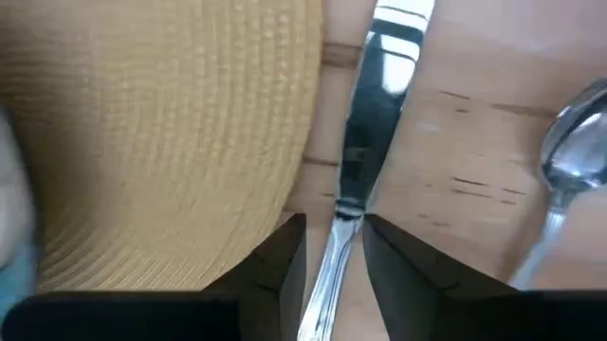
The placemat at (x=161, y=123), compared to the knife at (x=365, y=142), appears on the left side in the image.
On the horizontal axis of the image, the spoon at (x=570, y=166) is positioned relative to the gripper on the right.
